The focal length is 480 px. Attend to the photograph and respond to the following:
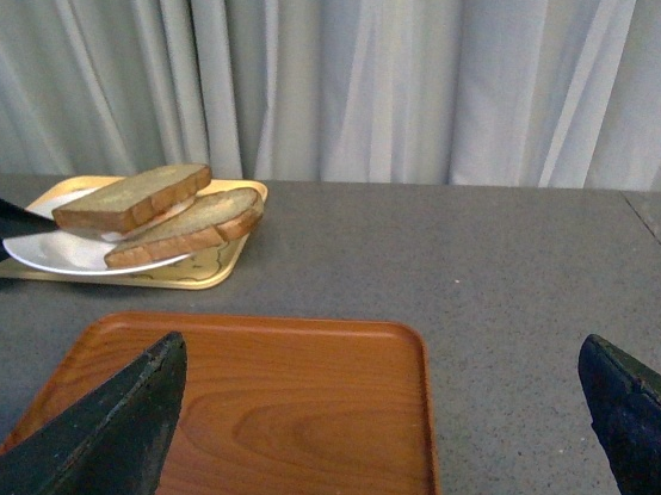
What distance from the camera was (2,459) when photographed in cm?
6.6

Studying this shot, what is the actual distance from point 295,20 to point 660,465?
59.5 cm

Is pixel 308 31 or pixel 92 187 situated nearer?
pixel 308 31

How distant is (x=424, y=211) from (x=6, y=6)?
59.4 cm

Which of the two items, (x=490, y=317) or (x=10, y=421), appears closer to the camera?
(x=10, y=421)

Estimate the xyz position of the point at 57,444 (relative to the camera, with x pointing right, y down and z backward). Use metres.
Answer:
(-0.039, 0.028, -0.068)

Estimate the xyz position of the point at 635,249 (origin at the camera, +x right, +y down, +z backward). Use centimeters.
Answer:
(35.2, 0.3, -53.5)

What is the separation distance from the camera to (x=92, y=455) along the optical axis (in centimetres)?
6.9

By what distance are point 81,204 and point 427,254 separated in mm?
372

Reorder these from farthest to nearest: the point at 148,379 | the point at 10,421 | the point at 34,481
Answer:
the point at 10,421, the point at 148,379, the point at 34,481

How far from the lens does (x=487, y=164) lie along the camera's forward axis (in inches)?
24.74

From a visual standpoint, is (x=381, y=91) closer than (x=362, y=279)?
No

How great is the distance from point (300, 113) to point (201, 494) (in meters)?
0.477

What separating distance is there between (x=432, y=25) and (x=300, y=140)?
8.96 inches

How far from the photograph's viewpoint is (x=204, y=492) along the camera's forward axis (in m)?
0.316

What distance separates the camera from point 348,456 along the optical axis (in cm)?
33.3

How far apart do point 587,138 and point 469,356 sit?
360 millimetres

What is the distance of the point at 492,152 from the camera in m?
0.617

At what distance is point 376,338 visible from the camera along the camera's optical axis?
1.404 feet

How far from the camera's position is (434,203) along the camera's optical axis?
2.097ft

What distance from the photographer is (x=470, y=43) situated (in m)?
0.550

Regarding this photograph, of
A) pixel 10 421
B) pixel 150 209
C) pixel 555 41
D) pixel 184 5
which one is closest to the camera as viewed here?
pixel 10 421

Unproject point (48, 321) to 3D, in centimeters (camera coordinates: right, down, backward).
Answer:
(-27.2, 7.1, -46.3)
